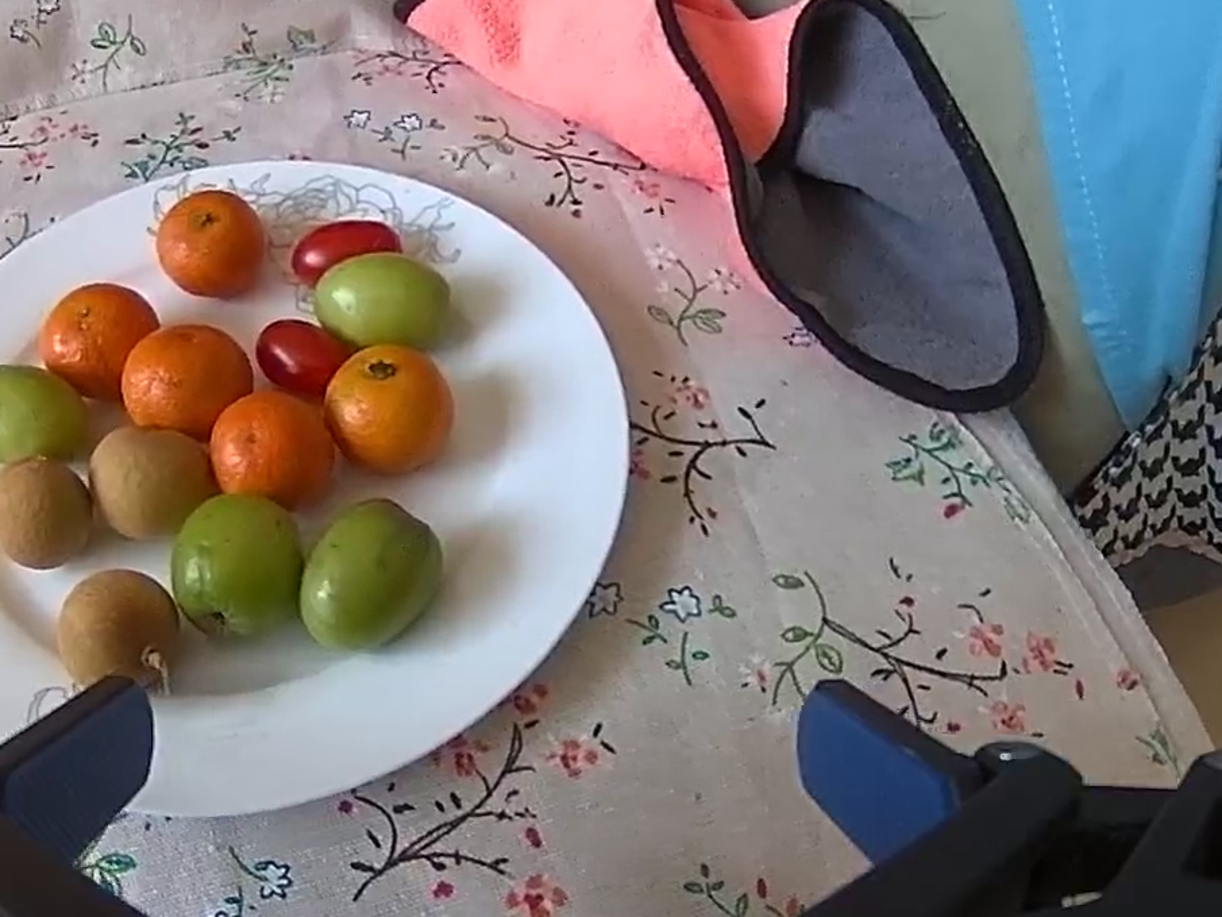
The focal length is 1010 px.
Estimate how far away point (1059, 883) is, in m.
0.073
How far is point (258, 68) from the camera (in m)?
0.385
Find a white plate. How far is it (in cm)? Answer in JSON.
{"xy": [272, 723], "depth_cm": 21.5}
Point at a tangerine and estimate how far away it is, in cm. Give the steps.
Position in the image: (392, 412)
Edges: (324, 409), (453, 409)
Apparent size = 453 - 324 = 129 px
Physical size ≈ 3.2 cm
Distance from the camera = focal length * physical size / apparent size = 1010 * 3.2 / 129 = 25.1 cm
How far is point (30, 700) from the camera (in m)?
0.215
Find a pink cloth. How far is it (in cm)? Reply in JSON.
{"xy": [556, 15], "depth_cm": 35.9}
